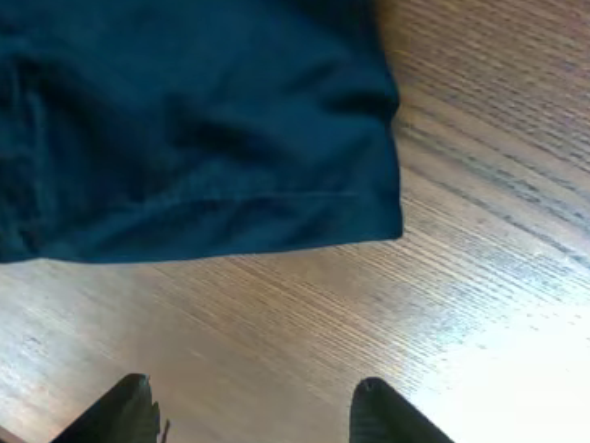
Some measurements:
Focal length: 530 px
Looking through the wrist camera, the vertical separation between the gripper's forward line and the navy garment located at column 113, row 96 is 2.2cm up.
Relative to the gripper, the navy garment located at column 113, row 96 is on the left.
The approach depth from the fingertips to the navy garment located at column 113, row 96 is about 15.4cm.
